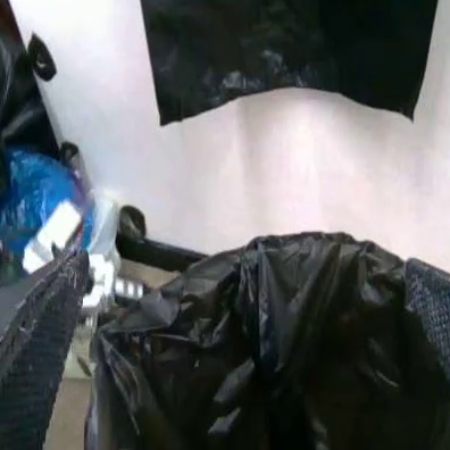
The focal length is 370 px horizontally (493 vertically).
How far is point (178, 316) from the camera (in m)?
0.30
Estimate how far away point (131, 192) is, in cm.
75.8
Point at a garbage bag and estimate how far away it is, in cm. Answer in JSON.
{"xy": [227, 40], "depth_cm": 42.0}
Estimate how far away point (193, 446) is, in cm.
32.7
